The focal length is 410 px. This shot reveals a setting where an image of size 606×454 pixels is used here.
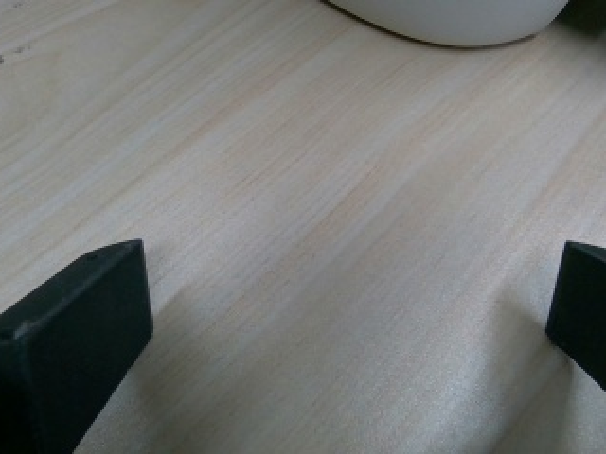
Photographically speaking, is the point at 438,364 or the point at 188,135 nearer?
the point at 438,364

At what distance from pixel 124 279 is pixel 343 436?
0.057 metres

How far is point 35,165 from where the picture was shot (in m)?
0.124

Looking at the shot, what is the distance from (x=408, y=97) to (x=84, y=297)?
11.1 cm

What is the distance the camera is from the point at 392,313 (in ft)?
0.333

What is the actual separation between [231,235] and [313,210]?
23 millimetres

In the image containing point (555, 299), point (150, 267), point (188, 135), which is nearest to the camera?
point (555, 299)

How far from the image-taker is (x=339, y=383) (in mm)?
95

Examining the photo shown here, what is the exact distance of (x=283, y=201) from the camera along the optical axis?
0.116 metres

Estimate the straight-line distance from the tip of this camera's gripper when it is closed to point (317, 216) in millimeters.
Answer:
13

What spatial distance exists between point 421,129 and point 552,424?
8.5cm

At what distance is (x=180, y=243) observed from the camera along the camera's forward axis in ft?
0.366

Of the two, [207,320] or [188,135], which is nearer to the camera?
[207,320]

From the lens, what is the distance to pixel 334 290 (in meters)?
0.105

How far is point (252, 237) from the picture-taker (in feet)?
0.367

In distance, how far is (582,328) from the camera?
0.077 metres

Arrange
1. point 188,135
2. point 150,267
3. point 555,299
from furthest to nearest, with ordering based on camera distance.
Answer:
point 188,135, point 150,267, point 555,299

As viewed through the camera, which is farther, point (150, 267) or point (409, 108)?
point (409, 108)

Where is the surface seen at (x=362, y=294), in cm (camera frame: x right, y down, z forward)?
(1.5, 1.7, 10.4)

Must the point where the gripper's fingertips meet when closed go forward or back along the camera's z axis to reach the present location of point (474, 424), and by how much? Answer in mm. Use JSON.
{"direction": "back", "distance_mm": 23}

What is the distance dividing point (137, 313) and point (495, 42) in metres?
0.139

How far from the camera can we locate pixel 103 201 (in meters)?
0.118

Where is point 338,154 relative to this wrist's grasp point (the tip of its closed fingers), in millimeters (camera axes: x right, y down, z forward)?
(-2, -29, 10)

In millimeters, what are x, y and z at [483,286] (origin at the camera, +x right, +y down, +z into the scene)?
(46, 15, 104)

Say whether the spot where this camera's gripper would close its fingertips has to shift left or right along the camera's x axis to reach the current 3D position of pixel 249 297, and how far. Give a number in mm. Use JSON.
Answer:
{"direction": "left", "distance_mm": 26}

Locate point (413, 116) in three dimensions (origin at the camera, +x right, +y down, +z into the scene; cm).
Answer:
(3.5, -3.5, 12.9)

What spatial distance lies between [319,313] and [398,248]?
0.090 ft
